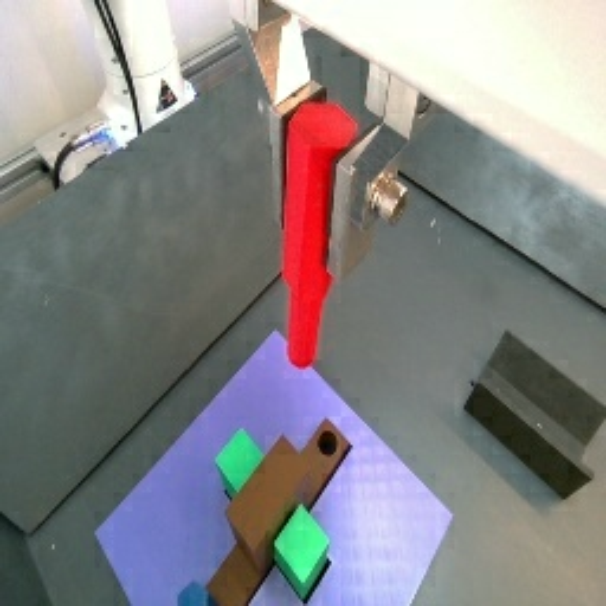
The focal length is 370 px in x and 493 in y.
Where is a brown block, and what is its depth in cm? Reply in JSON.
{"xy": [280, 484], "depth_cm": 27.1}
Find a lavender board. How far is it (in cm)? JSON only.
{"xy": [384, 524], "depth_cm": 33.3}
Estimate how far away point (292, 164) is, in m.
0.132
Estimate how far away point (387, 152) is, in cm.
11.0
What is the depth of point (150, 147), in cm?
44.0
